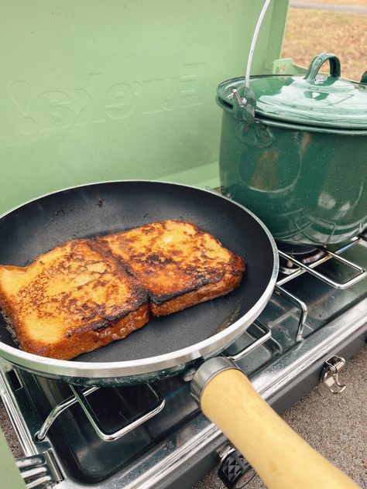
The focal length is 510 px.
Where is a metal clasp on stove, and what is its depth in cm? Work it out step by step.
Position in the image: (333, 374)
Edge pixels: (333, 393), (334, 355)
Apparent size = sqrt((334 - 333)^2 + (393 - 355)^2) = 38 px
Real size: about 3.6 cm
Depth = focal length * real size / apparent size = 510 * 3.6 / 38 = 48.3 cm
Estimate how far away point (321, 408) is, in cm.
50.5
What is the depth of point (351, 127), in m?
0.44
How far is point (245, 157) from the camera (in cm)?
50.6
